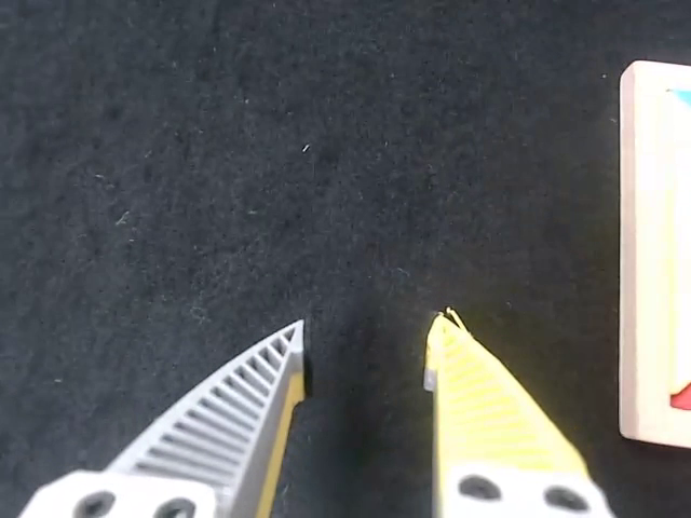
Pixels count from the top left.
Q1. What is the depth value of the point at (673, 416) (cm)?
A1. 13.6 cm

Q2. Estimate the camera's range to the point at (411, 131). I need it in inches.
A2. 6.5 in

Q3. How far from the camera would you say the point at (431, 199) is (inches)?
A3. 6.3 in

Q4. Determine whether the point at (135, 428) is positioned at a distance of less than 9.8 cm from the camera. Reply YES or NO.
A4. NO

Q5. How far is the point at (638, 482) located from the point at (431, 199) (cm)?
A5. 10.1 cm

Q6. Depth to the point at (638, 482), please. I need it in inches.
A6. 5.5 in

